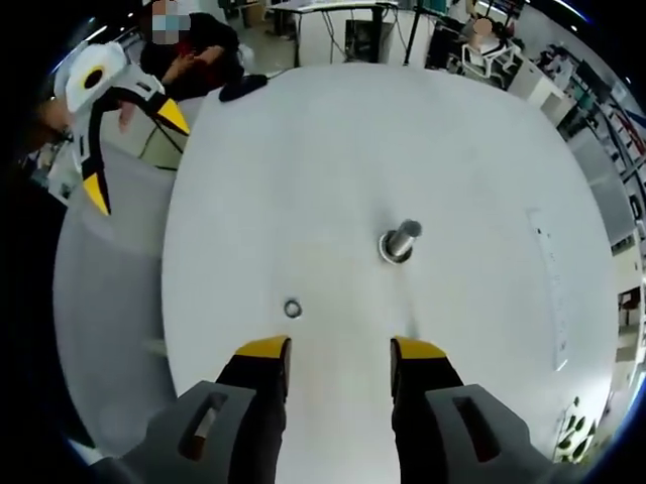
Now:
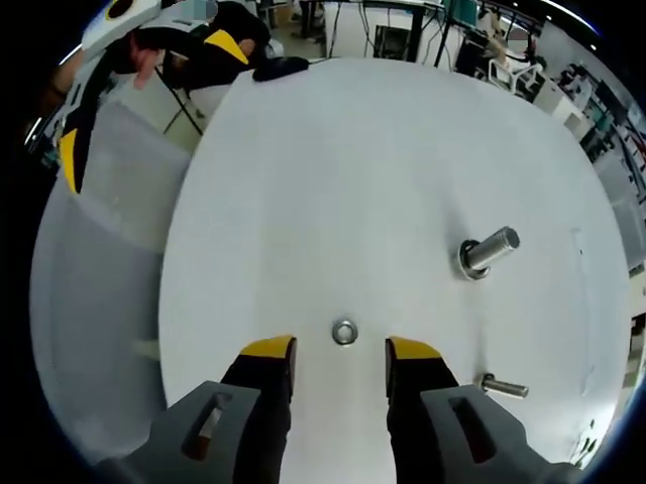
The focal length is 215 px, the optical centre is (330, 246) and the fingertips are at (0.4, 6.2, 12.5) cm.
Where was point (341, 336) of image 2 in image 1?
[291, 311]
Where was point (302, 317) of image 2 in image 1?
[267, 303]
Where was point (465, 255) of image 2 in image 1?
[387, 244]
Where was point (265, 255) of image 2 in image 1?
[237, 257]
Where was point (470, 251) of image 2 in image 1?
[390, 240]
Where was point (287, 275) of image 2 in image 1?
[252, 271]
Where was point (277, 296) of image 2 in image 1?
[246, 288]
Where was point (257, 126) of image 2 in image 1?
[225, 148]
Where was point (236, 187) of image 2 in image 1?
[212, 202]
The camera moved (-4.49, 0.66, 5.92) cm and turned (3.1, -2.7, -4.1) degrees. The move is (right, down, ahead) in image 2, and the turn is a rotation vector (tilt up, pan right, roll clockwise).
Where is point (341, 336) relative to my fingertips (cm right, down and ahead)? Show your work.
Match in image 1: (291, 311)
Lens distortion: too large to triangulate
Depth ≈ 15.0 cm
Right of the camera ≈ 0.8 cm
Down from the camera ≈ 6.7 cm
From the fingertips = (right, down, depth) - fingertips = (0.8, 6.7, 15.0) - (0.4, 6.2, 12.5) = (0.4, 0.5, 2.5) cm
Is that point where the fingertips would close? no
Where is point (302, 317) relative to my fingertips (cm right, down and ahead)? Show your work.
Match in image 1: (267, 303)
Lens distortion: too large to triangulate
Depth ≈ 15.6 cm
Right of the camera ≈ -2.2 cm
Down from the camera ≈ 5.4 cm
From the fingertips = (right, down, depth) - fingertips = (-2.2, 5.4, 15.6) - (0.4, 6.2, 12.5) = (-2.6, -0.8, 3.1) cm
Is that point where the fingertips would close? no
